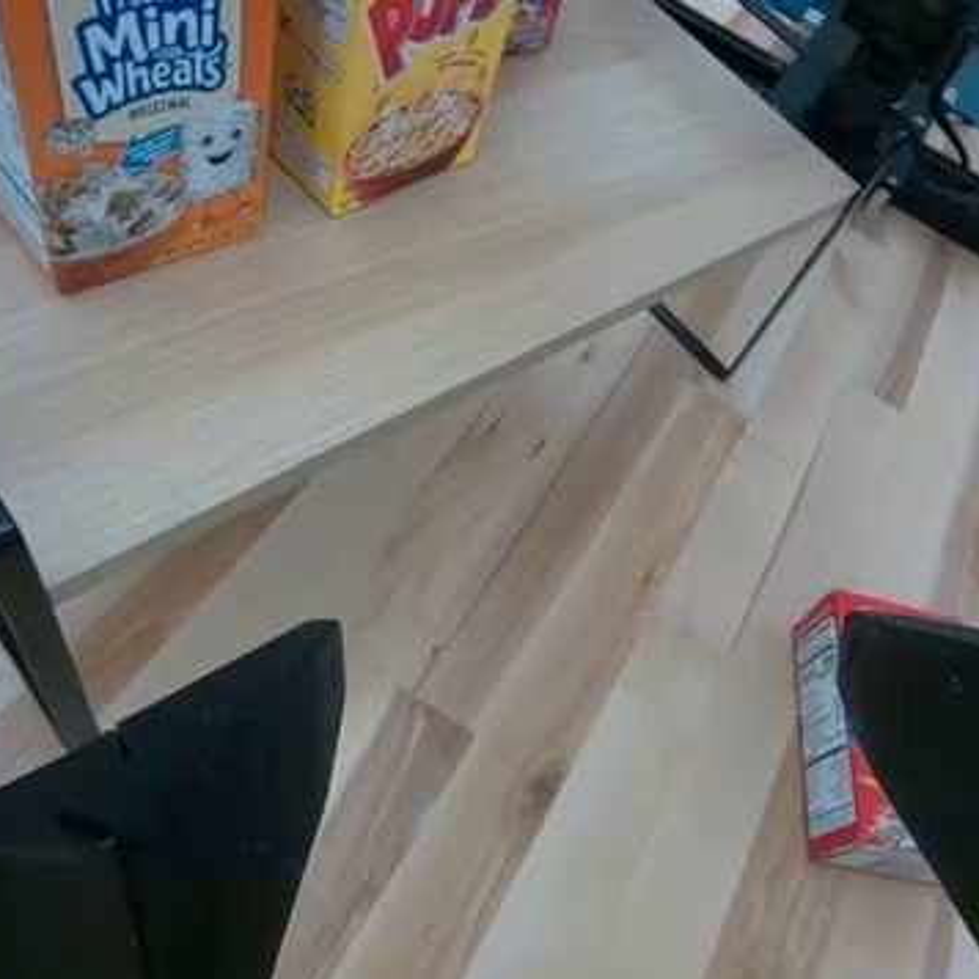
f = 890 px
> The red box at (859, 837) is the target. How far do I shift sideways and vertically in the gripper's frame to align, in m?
The gripper should go 0.137 m to the right and 0.205 m down.
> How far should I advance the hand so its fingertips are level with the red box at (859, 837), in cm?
20.9 cm forward.
